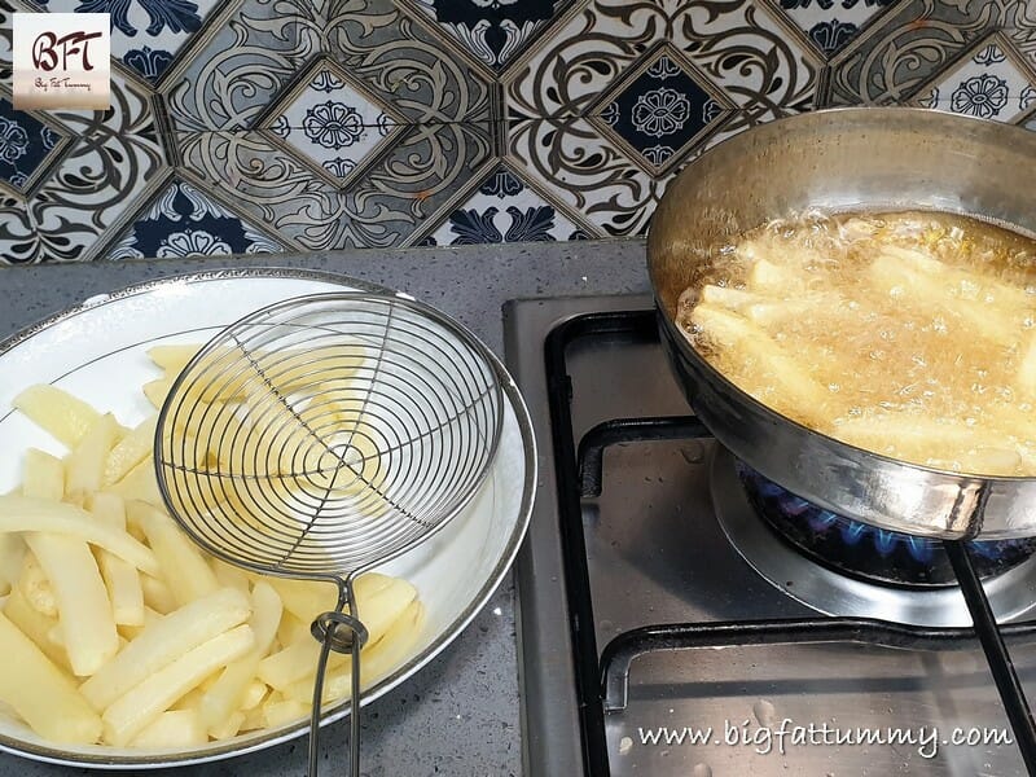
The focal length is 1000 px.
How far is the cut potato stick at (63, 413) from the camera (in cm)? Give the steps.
Opposite edges: (25, 389), (86, 434)
Physical size ≈ 5.4 cm
Size in the image = sqrt((86 - 25)^2 + (434 - 389)^2) = 76 px
Depth = focal length * physical size / size in the image = 1000 * 5.4 / 76 = 71.1 cm
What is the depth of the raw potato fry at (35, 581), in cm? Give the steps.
Opposite edges: (25, 559), (55, 617)
Physical size ≈ 3.8 cm
Size in the image = sqrt((55 - 25)^2 + (617 - 559)^2) = 65 px
Depth = focal length * physical size / size in the image = 1000 * 3.8 / 65 = 58.5 cm
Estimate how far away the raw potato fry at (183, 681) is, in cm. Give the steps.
Opposite edges: (102, 739), (247, 624)
Physical size ≈ 10.1 cm
Size in the image = sqrt((247 - 102)^2 + (739 - 624)^2) = 185 px
Depth = focal length * physical size / size in the image = 1000 * 10.1 / 185 = 54.6 cm
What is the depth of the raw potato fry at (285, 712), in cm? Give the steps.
Opposite edges: (262, 717), (310, 709)
Physical size ≈ 2.7 cm
Size in the image = sqrt((310 - 262)^2 + (717 - 709)^2) = 49 px
Depth = focal length * physical size / size in the image = 1000 * 2.7 / 49 = 55.1 cm
